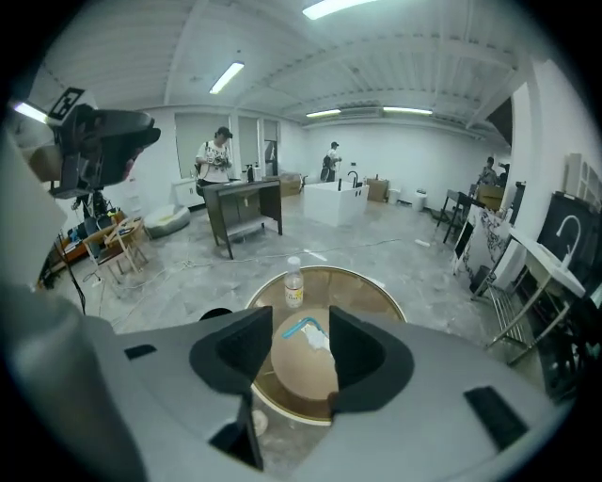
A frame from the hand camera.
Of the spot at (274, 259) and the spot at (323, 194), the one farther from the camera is the spot at (323, 194).
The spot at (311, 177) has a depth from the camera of 539 centimeters.
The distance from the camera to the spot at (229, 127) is 315 centimeters.
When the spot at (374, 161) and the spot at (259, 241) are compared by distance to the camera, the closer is the spot at (259, 241).
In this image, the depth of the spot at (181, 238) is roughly 180 centimeters.
